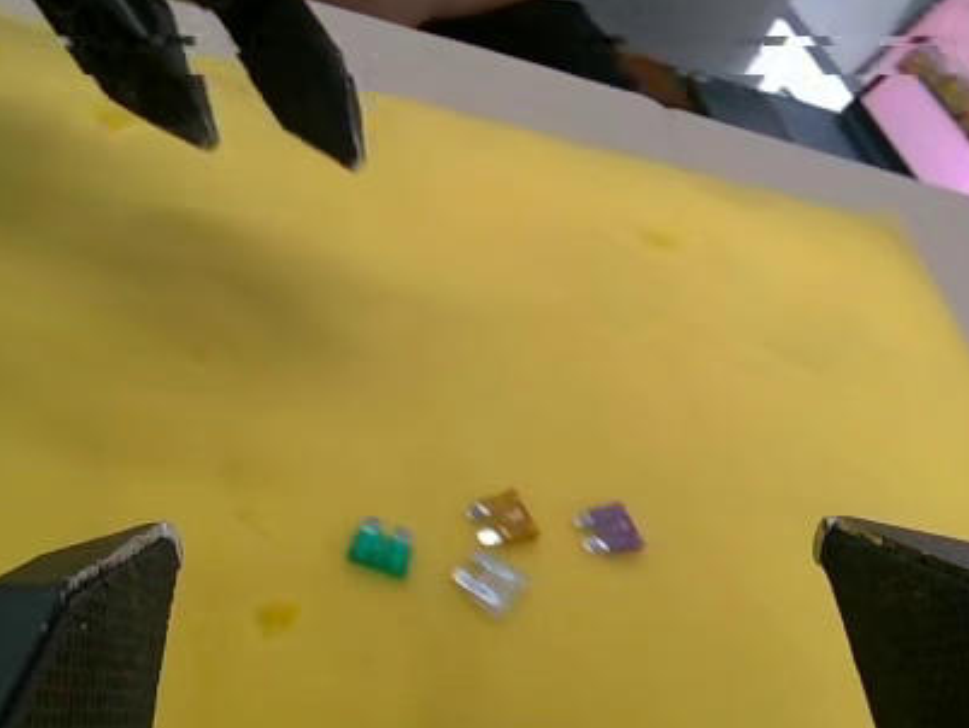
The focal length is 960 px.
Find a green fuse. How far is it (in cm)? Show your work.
Location: (382, 550)
Edge pixels: (355, 537), (412, 557)
Apparent size = √((412 - 355)² + (557 - 537)²) = 60 px
Real size ≈ 1.7 cm
Distance from the camera = focal length · real size / apparent size = 960 · 1.7 / 60 = 27.2 cm
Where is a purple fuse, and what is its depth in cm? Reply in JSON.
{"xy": [606, 526], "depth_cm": 30.6}
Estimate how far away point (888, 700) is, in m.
0.091
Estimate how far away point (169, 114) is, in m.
0.245
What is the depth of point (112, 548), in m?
0.092
